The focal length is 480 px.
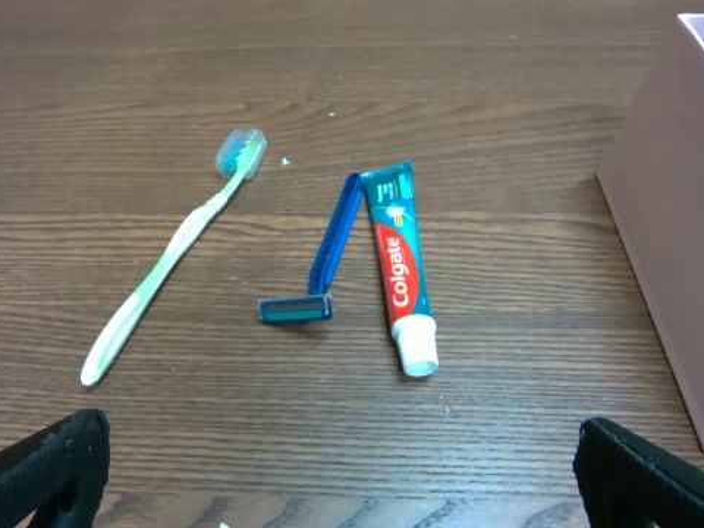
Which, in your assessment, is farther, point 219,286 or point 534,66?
point 534,66

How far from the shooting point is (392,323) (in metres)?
0.233

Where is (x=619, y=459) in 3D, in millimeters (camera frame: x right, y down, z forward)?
(46, 34, 81)

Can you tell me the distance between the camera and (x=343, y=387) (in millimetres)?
224

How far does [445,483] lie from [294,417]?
7.1cm

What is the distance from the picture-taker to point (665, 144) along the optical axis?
24.1 centimetres

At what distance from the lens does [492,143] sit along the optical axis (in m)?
0.338

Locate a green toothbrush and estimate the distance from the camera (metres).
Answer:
[162,273], 0.263 metres

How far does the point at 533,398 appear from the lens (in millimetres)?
220

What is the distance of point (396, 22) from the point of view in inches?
17.93

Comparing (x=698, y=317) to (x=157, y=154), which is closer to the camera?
(x=698, y=317)

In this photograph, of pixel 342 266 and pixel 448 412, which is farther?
pixel 342 266

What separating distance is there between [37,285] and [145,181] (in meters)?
0.094

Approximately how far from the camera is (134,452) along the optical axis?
0.205 metres

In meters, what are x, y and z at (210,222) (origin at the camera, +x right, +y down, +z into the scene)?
(-0.086, -0.026, 0.290)

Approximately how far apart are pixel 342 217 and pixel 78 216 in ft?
0.543

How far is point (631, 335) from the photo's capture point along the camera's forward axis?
0.240 meters

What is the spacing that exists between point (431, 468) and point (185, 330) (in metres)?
0.137

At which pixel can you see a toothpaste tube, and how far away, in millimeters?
[399,264], 249 millimeters

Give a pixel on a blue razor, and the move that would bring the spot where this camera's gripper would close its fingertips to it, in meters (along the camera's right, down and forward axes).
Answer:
(326, 264), offset (-0.012, -0.034, 0.168)
